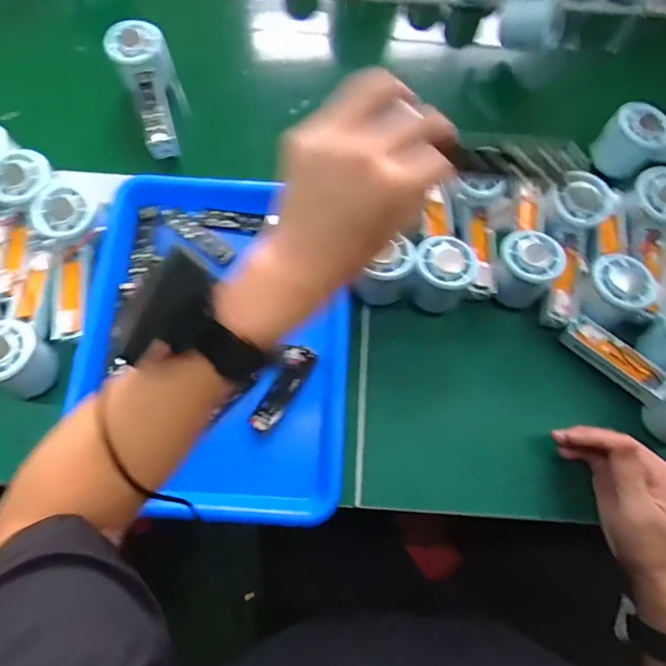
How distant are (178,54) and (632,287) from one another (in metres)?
0.77

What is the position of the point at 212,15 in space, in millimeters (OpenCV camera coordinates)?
(-190, -502, 758)

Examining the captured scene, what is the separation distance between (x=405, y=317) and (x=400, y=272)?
0.08m

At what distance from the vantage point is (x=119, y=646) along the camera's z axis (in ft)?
0.74

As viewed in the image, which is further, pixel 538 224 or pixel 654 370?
pixel 538 224

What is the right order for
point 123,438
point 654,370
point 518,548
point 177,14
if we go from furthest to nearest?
point 177,14 → point 518,548 → point 654,370 → point 123,438

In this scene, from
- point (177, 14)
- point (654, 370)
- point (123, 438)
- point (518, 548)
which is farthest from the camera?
point (177, 14)

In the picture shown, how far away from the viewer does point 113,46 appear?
540mm

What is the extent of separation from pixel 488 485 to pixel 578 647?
6.72 inches

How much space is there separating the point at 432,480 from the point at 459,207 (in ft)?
0.99

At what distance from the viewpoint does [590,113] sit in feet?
2.68

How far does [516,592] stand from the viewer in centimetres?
50.3

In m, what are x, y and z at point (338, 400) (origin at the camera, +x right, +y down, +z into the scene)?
(0.005, 0.062, 0.444)

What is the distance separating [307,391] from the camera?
0.46 metres

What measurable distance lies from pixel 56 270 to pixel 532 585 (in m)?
0.57

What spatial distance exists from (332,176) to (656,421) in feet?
1.26

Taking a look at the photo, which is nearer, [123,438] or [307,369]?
[123,438]

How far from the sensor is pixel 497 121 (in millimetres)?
693

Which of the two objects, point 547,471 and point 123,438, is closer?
point 123,438

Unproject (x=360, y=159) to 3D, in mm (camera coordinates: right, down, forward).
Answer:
(15, -91, 253)

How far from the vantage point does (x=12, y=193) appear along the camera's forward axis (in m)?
0.48

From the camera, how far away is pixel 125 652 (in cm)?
22.5

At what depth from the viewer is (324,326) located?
47.3 centimetres
